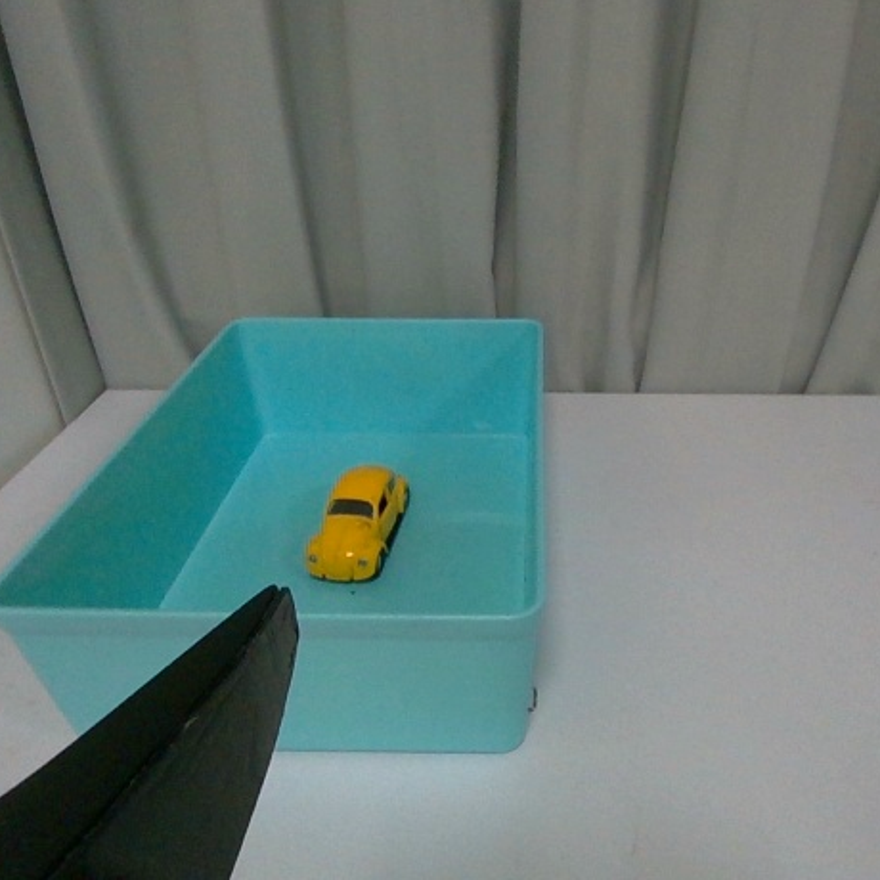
| fingertip plane to the toy at pixel (x=368, y=498) (inches) | 12.2 |
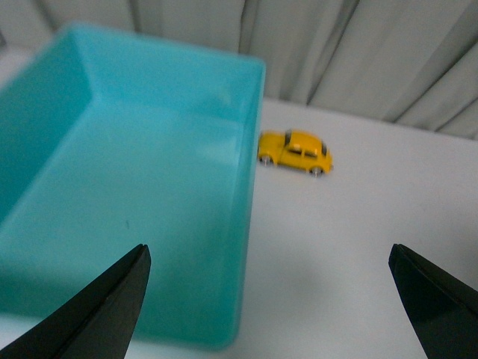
| fingertip plane to the turquoise bin at pixel (x=154, y=186) (inches) | 9.0 |
